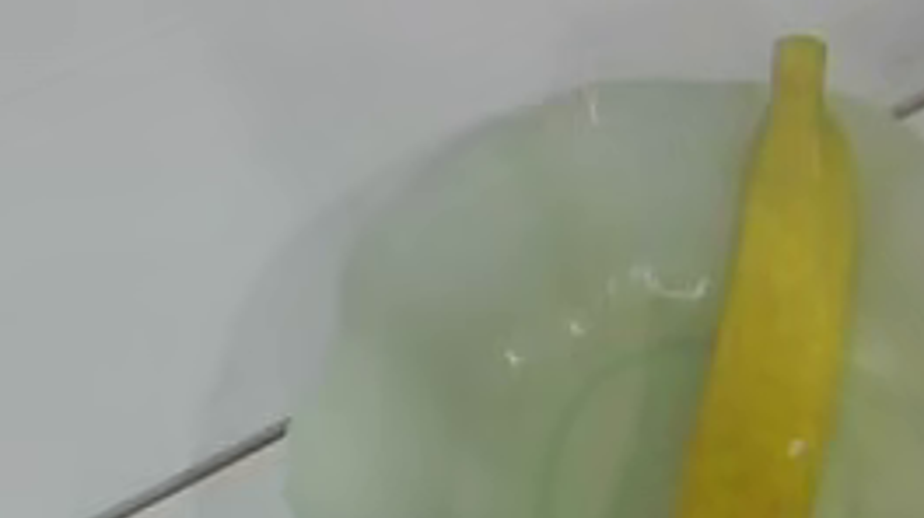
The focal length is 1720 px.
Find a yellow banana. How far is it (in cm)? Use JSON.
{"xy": [782, 330], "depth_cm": 48.4}
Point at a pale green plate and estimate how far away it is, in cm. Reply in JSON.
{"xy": [488, 446], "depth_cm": 50.6}
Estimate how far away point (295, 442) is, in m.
0.460
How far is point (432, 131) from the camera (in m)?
0.561
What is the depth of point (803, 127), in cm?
47.3
